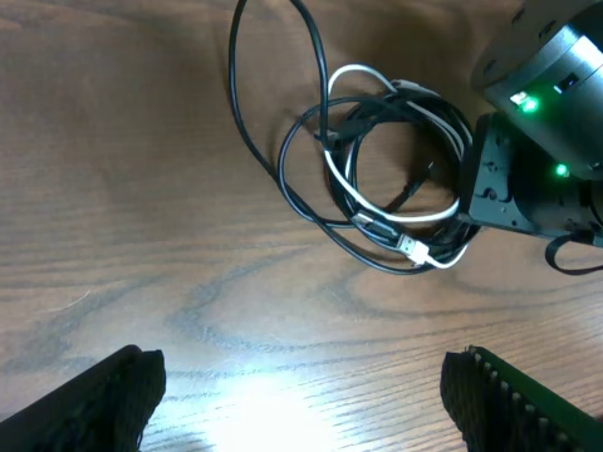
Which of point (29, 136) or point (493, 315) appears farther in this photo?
point (493, 315)

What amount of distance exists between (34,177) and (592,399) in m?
0.486

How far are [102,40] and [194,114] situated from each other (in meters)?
0.080

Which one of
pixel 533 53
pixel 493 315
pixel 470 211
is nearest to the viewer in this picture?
pixel 533 53

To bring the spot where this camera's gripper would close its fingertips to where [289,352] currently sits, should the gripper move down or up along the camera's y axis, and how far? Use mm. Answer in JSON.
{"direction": "down", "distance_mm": 59}

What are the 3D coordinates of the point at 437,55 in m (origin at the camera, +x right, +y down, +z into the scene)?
(0.118, -0.148, 0.352)

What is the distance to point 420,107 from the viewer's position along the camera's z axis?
32.8 cm

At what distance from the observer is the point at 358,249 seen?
320 mm

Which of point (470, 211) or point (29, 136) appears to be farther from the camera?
point (29, 136)

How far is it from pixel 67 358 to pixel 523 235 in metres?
0.369

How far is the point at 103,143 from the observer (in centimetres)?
28.1

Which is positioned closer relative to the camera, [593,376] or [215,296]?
[215,296]

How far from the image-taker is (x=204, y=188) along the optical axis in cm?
29.5

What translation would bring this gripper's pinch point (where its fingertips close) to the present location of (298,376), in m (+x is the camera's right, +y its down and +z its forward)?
(-0.002, 0.077, 0.205)

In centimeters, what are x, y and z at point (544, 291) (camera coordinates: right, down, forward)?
(21.6, 5.9, 35.8)

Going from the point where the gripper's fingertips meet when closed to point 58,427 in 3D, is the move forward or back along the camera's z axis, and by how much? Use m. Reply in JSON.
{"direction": "back", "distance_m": 0.034}

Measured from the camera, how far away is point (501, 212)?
23.5cm

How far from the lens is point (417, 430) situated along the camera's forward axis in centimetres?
31.9

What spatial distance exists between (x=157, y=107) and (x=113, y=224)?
0.088m

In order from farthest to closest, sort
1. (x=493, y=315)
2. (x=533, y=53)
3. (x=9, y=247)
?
(x=493, y=315)
(x=9, y=247)
(x=533, y=53)

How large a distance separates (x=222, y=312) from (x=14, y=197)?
15.6cm

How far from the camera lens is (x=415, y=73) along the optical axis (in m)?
0.345

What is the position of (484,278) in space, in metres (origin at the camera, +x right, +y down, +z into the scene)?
(0.155, 0.044, 0.345)

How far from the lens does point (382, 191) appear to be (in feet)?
1.078

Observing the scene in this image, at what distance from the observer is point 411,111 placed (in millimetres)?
329

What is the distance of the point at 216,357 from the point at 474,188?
0.203 m

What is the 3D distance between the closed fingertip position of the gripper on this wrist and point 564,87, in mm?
145
